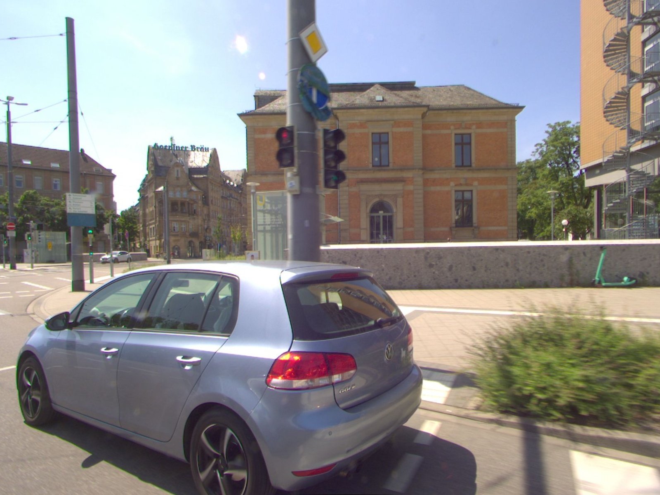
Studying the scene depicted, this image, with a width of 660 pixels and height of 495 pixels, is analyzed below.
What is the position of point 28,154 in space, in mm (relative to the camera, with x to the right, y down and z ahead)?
(-52702, -15514, 73074)

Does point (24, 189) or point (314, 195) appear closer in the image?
point (314, 195)

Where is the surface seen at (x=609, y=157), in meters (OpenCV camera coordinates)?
(18.21, -5.65, 25.85)

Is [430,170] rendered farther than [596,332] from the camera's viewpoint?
Yes

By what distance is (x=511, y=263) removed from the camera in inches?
475

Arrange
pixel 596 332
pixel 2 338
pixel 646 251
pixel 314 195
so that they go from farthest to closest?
pixel 646 251 > pixel 2 338 > pixel 314 195 > pixel 596 332

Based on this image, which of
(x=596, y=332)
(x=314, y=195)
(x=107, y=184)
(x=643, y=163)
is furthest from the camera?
(x=107, y=184)

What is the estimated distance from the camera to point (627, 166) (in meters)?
25.9

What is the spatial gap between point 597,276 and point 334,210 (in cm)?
2052

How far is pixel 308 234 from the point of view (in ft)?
18.7

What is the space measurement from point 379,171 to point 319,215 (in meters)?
24.0

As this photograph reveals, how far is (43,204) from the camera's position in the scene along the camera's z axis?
68803mm

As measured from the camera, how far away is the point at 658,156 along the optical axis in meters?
26.2

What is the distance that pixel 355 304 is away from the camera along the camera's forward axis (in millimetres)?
3387

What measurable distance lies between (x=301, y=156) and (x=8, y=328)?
7655mm

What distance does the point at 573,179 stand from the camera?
53651 mm

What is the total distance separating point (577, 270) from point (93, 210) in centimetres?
1789

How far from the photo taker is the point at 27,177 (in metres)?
71.6

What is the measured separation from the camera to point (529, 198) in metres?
61.5

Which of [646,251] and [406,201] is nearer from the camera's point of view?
[646,251]

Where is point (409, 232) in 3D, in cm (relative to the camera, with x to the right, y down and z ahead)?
(582, -108, 2916)

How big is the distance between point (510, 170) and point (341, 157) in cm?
2716

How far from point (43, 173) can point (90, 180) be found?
7216 millimetres
